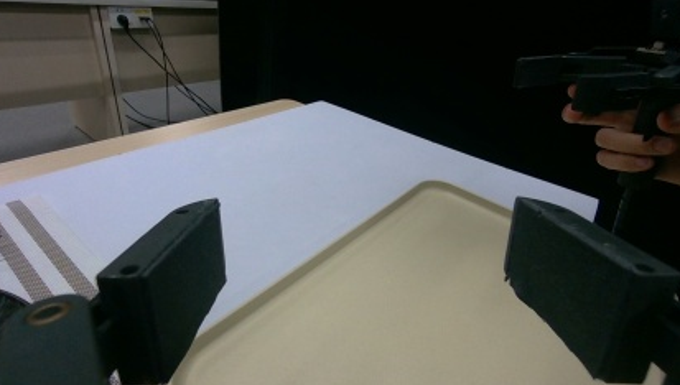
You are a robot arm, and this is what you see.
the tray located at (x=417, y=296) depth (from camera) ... 12.2 in
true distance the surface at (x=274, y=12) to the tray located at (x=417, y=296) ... 47.0 in
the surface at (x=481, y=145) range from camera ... 36.7 in
